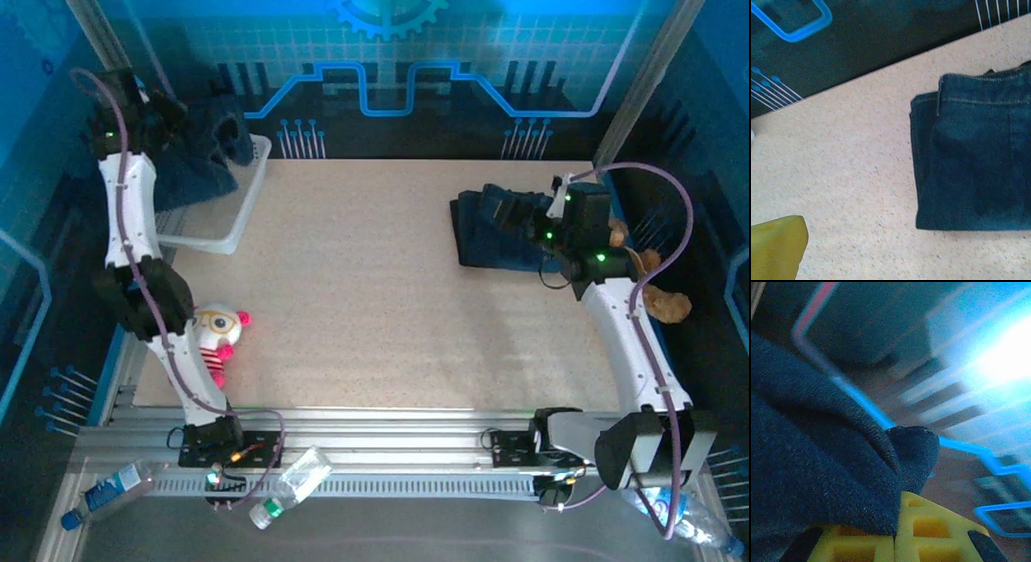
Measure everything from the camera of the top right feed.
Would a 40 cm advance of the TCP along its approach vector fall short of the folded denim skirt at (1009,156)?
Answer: no
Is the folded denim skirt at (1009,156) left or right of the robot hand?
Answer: right
